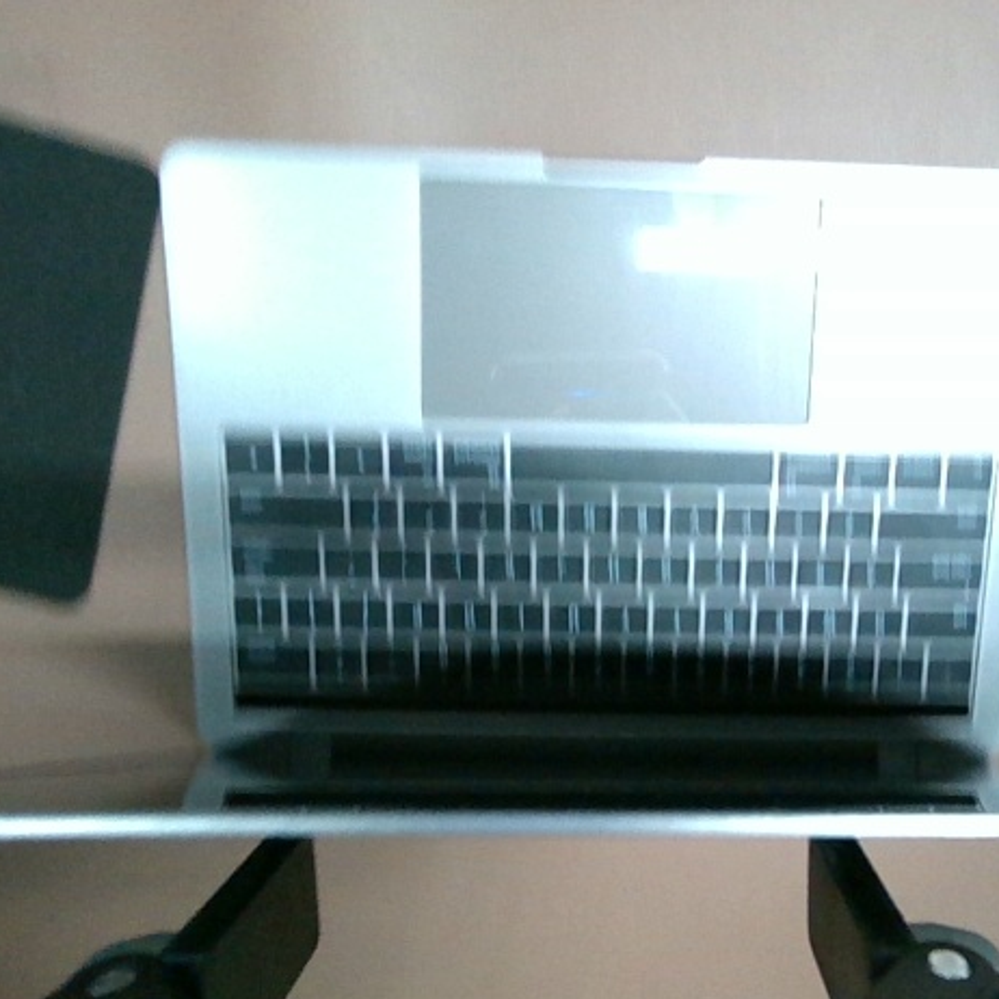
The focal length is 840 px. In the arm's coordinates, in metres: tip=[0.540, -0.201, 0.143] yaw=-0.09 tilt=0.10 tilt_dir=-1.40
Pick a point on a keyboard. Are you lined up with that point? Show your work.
Keyboard: at (422, 571)
Going straight down, the gripper lands at: (580, 623)
Error right in the picture ≈ -0.057 m
Error up in the picture ≈ 0.021 m
Picture right, in the arm's axes = (cos(yaw), sin(yaw)) = (cos(-0.09), sin(-0.09)) = (0.996, -0.090)
Picture up, in the arm's axes = (-sin(yaw), cos(yaw)) = (0.090, 0.996)
Move = error right × picture right + error up × picture up = -0.057 × (0.996, -0.090) + 0.021 × (0.090, 0.996) = (-0.055, 0.026) m
Target = tip + move = (0.540, -0.201) + (-0.055, 0.026) = (0.485, -0.175) m
Distance to move = √((-0.055)² + 0.026²) = 0.061 m
Lined up (within 0.02 m)? 0.061 ≥ 0.02, so no
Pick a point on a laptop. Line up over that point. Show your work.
Laptop: at (604, 453)
Going straight down, the gripper lands at: (580, 623)
Error right in the picture ≈ 0.009 m
Error up in the picture ≈ 0.062 m
Picture right, in the arm's axes = (cos(yaw), sin(yaw)) = (cos(-0.09), sin(-0.09)) = (0.996, -0.090)
Picture up, in the arm's axes = (-sin(yaw), cos(yaw)) = (0.090, 0.996)
Move = error right × picture right + error up × picture up = 0.009 × (0.996, -0.090) + 0.062 × (0.090, 0.996) = (0.015, 0.061) m
Target = tip + move = (0.540, -0.201) + (0.015, 0.061) = (0.555, -0.140) m
Distance to move = √(0.015² + 0.061²) = 0.063 m
Lined up before the move (within 0.02 m)? 0.063 ≥ 0.02, so no
